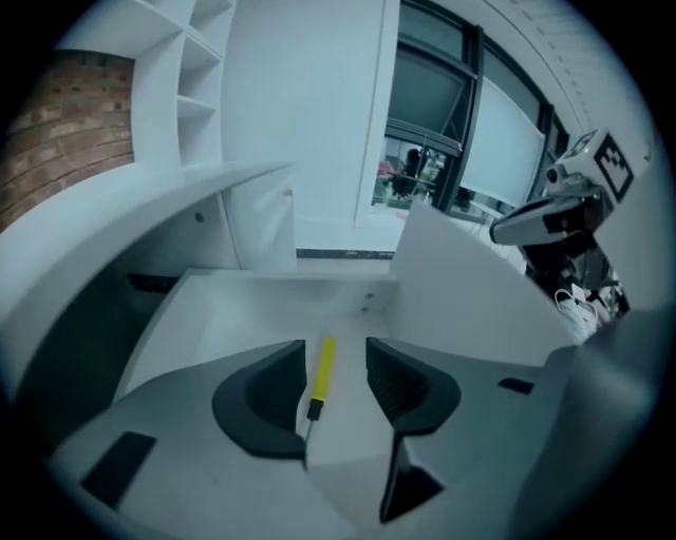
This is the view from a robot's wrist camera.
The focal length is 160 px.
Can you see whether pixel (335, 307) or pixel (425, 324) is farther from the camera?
pixel (335, 307)
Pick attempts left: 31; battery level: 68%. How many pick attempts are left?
There are 31 pick attempts left.
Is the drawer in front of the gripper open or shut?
The drawer is open.
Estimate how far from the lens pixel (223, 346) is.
7.1 inches
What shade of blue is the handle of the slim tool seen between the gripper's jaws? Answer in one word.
Yellow.
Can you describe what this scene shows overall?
A gripper with two dark-padded jaws is reaching toward an open white drawer that holds a slim tool with a yellow handle. White shelving and a brick wall are on the left, with dark-framed windows at the back. Part of another robot arm with a black and white marker is on the right.
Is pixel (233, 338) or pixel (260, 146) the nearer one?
pixel (233, 338)
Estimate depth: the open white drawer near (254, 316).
8.5 inches
